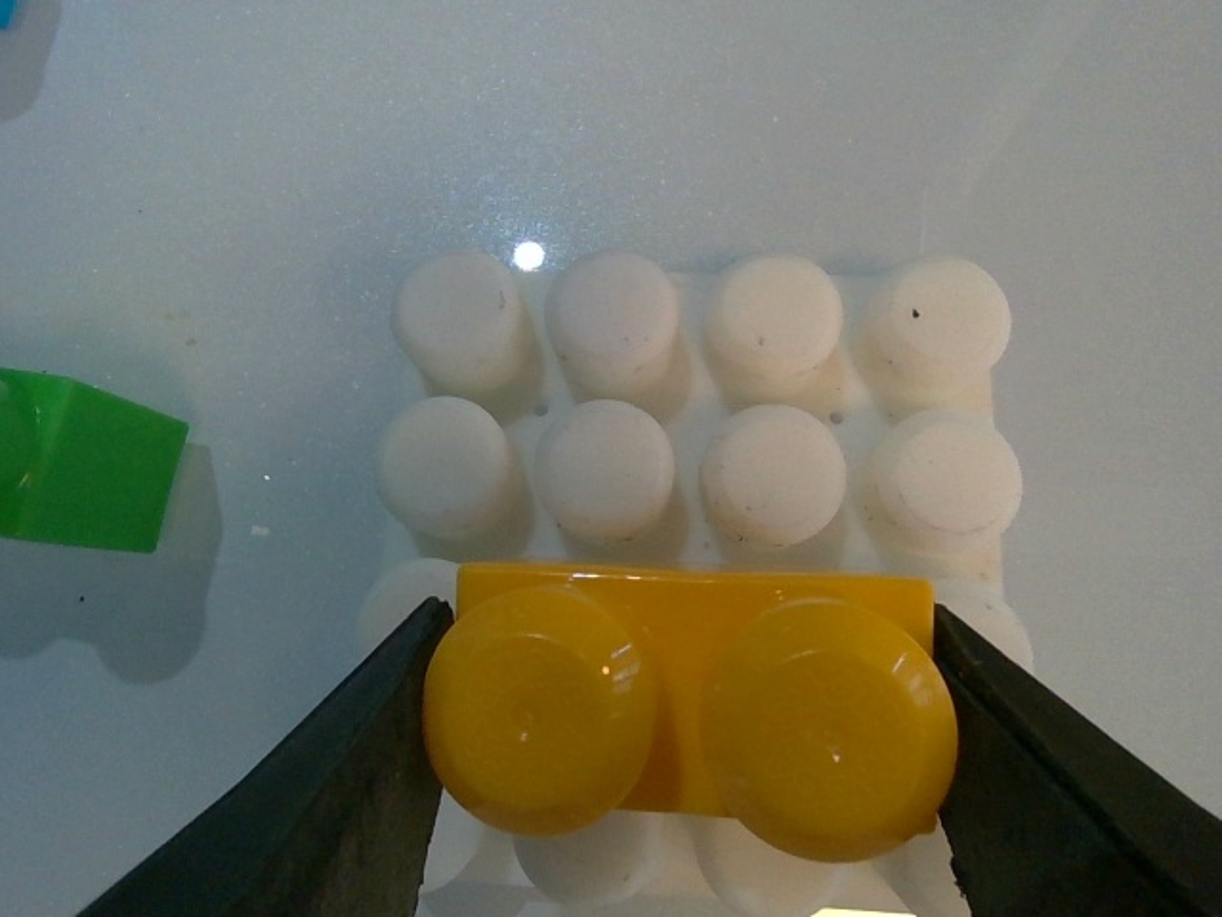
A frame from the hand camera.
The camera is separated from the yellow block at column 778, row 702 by 7.6 centimeters.
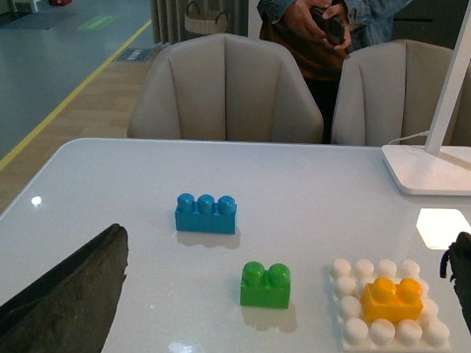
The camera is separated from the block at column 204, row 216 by 61.5 centimeters.
